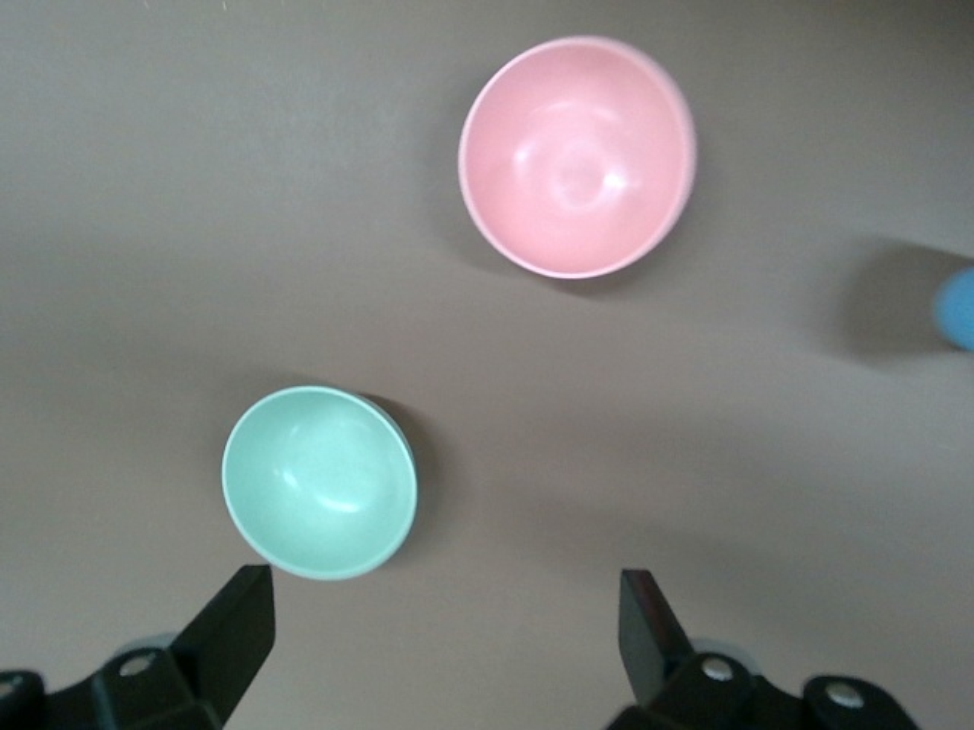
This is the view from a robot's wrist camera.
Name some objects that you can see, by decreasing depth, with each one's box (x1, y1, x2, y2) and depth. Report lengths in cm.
mint green bowl: [222, 386, 417, 579], 45.0 cm
pink bowl: [458, 36, 695, 278], 38.3 cm

